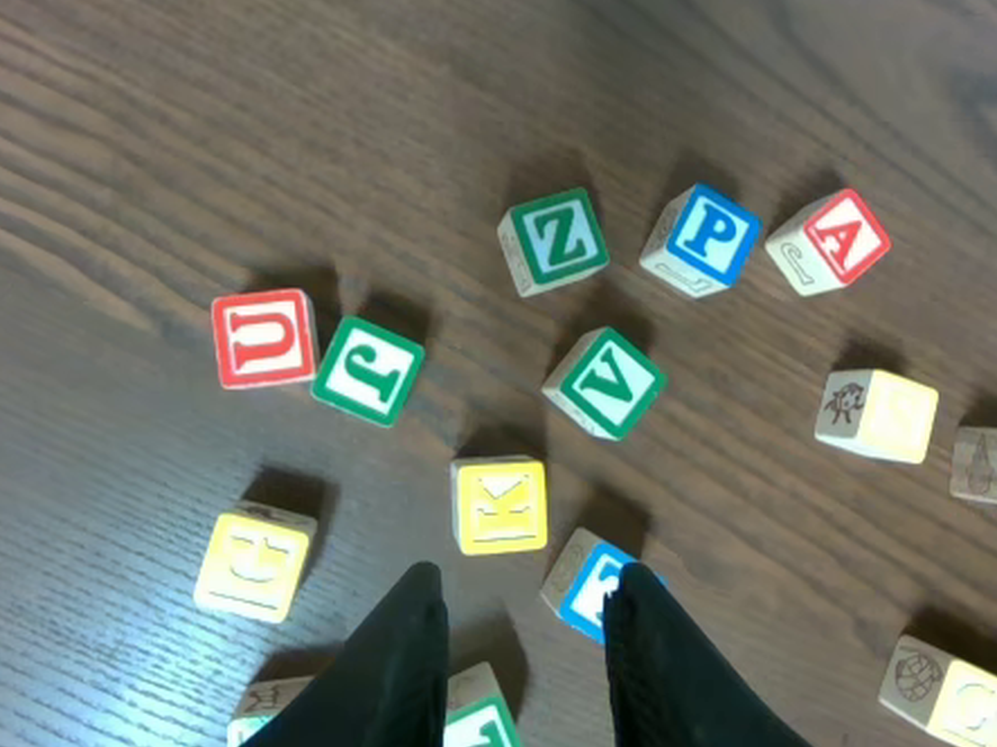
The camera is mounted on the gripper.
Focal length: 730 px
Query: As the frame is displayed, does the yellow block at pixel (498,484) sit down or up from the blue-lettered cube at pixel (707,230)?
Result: Down
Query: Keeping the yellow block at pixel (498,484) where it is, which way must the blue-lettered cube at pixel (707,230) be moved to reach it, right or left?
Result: Left
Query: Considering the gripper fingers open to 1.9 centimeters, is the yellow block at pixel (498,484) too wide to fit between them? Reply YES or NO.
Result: YES
